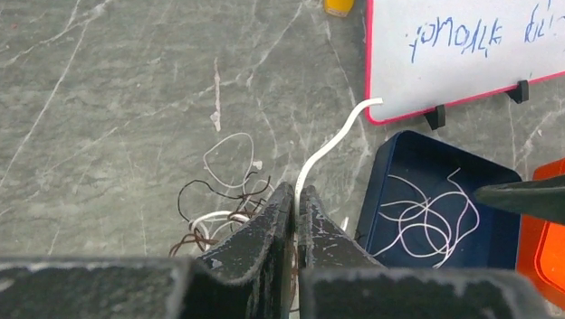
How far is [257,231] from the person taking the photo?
9.5 cm

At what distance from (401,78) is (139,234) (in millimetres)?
361

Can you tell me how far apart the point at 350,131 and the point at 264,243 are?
45.2cm

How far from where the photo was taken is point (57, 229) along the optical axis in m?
0.445

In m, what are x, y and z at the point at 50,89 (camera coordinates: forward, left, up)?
(0.485, 0.276, 0.084)

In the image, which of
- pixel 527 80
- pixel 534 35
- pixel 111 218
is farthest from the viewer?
pixel 527 80

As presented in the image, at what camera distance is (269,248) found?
85 millimetres

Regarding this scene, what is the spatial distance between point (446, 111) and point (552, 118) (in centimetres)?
18.9

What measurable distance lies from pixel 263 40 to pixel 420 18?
8.51 inches

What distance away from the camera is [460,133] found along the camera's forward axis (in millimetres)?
550

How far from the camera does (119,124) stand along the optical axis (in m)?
0.486

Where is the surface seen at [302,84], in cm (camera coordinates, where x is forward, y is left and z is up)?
(53.5, -2.9, 10.4)

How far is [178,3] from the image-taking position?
542mm

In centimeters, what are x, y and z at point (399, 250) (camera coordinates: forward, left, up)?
(48.8, -14.9, -11.5)

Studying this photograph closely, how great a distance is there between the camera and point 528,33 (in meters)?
0.497

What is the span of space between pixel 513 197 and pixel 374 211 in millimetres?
216

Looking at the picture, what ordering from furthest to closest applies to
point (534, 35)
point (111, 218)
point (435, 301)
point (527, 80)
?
point (527, 80) → point (534, 35) → point (111, 218) → point (435, 301)

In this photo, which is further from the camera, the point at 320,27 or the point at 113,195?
the point at 320,27

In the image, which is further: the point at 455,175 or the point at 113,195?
the point at 455,175

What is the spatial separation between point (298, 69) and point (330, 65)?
0.155 feet

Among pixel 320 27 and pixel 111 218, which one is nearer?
pixel 111 218

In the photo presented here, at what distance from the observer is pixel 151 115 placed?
0.494m

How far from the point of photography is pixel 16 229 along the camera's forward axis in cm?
44.0
